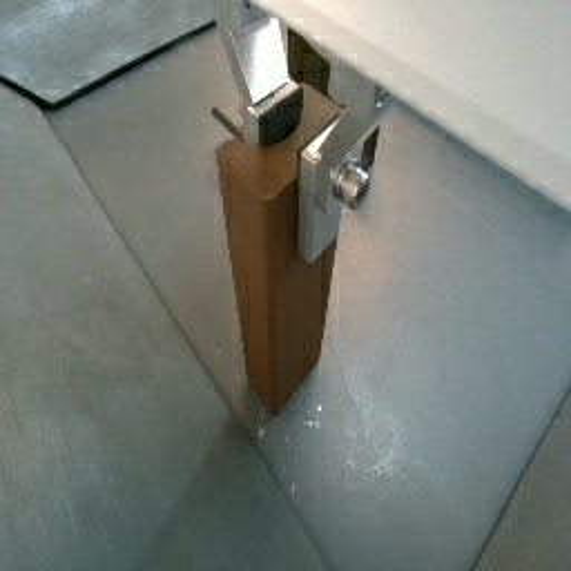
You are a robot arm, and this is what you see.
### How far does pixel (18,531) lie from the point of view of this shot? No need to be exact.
12 centimetres

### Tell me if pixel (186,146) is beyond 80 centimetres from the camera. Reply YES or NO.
NO

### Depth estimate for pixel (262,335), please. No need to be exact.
18 centimetres

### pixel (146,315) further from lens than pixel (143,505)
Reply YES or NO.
YES

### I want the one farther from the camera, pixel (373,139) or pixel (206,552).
pixel (373,139)

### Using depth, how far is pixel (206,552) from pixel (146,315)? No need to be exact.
13 centimetres

